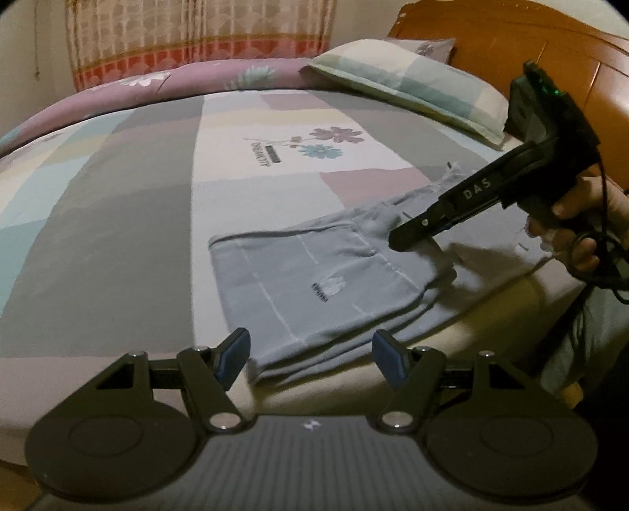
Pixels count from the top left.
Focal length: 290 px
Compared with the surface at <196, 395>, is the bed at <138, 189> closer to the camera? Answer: No.
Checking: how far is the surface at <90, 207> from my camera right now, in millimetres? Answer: Roughly 310 millimetres.
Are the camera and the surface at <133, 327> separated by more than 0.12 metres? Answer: Yes.
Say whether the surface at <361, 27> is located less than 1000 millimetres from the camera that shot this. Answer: No.
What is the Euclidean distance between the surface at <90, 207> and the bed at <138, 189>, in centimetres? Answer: Roughly 7.6 centimetres in a straight line.
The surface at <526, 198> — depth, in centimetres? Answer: Around 15.1 centimetres.
